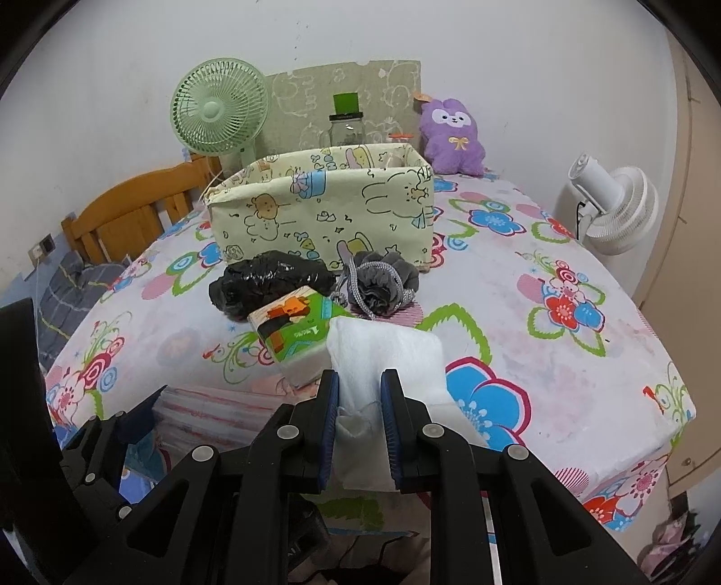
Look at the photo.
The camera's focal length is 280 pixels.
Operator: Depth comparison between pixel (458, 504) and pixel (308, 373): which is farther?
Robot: pixel (308, 373)
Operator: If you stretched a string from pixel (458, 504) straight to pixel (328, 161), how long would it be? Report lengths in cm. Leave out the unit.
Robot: 35
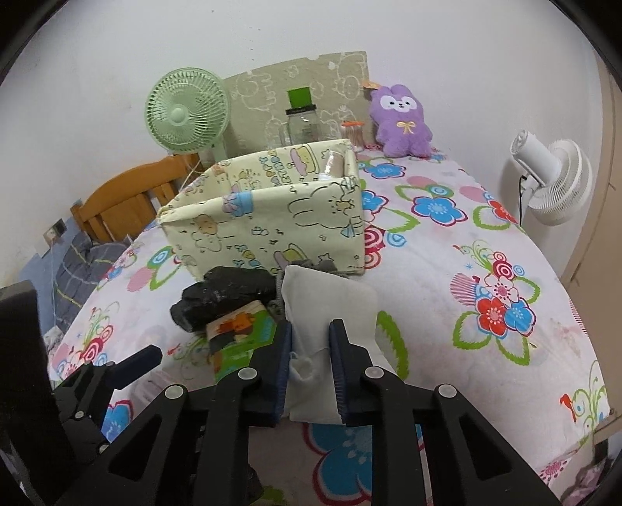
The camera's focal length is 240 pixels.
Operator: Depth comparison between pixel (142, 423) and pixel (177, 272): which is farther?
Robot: pixel (177, 272)
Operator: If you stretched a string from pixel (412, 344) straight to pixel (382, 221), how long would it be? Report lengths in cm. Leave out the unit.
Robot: 17
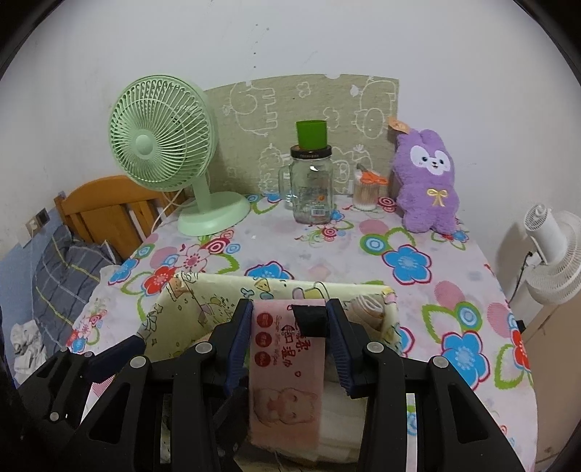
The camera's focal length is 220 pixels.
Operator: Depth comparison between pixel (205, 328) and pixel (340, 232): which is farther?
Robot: pixel (340, 232)
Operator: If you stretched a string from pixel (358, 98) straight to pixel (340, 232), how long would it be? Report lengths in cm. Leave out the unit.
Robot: 29
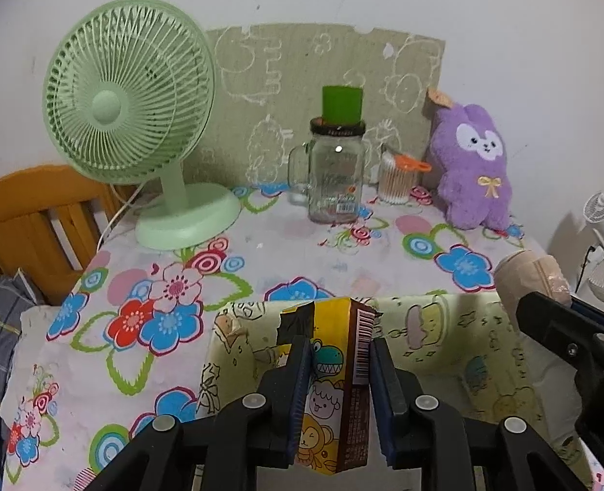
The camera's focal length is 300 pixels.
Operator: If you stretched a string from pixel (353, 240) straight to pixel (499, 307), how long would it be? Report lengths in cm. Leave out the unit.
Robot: 23
